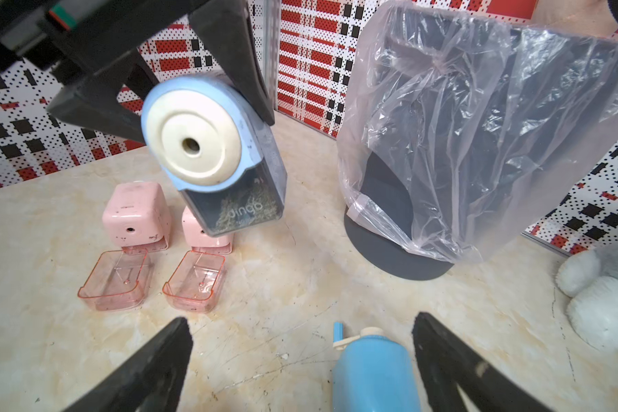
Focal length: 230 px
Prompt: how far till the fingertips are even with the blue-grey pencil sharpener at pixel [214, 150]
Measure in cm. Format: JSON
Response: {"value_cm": 5.3}

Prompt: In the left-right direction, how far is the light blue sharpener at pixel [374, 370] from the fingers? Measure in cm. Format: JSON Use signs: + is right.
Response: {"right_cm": 5.8}

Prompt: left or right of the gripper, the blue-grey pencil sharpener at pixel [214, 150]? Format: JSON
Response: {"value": "left"}

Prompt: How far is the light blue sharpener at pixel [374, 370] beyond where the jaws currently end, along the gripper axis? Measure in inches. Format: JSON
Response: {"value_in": 1.8}

